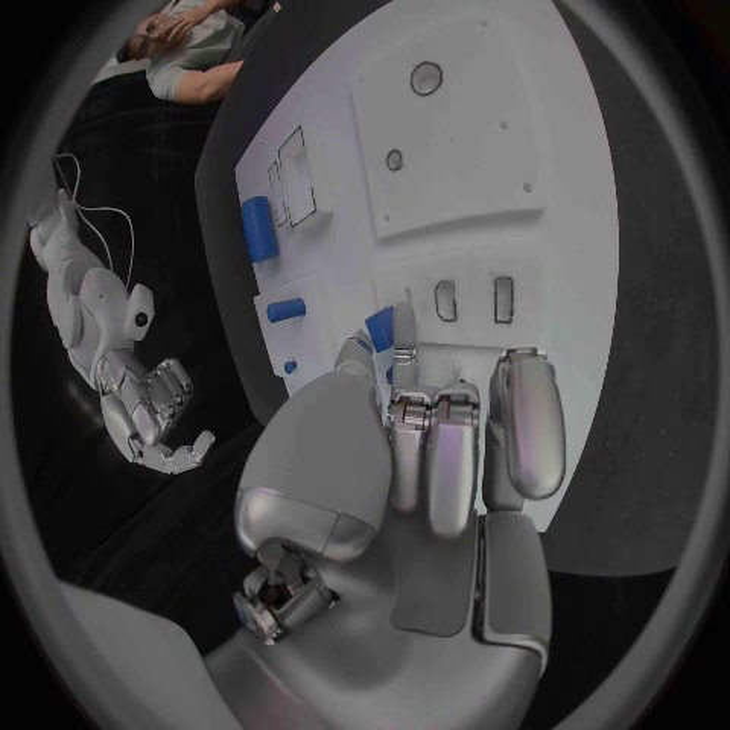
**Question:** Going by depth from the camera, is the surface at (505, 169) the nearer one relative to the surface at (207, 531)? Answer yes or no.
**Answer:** Yes.

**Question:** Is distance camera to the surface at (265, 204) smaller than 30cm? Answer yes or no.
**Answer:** Yes.

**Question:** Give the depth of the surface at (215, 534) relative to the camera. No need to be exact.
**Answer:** 55cm.

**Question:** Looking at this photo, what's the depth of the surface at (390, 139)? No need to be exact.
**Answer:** 11cm.

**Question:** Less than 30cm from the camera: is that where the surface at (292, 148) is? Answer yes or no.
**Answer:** Yes.

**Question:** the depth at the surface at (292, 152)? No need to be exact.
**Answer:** 15cm.

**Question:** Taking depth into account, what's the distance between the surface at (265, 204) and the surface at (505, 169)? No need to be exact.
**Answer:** 23cm.

